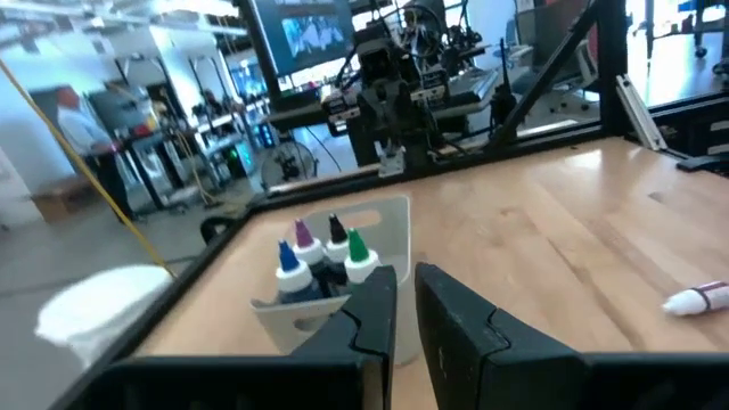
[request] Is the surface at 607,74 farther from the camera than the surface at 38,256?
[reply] No
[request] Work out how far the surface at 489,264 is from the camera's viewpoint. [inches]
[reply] 16.1
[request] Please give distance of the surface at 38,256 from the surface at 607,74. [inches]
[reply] 201.5
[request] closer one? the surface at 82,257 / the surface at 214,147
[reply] surface at 82,257
